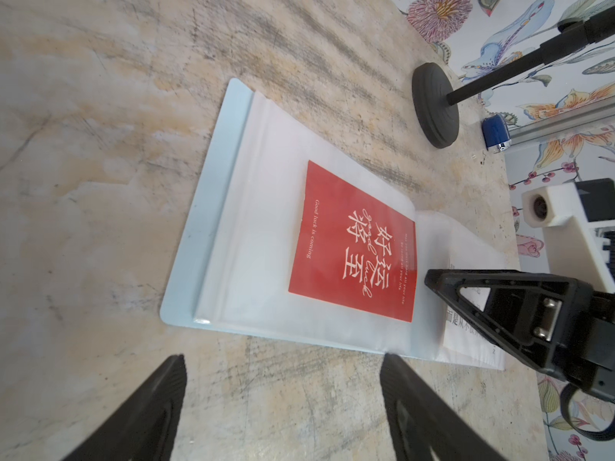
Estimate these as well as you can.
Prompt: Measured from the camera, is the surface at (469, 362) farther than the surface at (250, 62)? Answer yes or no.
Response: yes

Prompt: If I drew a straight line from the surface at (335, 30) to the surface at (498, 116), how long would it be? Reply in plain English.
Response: My estimate is 45.1 cm.

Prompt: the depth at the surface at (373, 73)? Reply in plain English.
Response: It's 28.9 cm away.

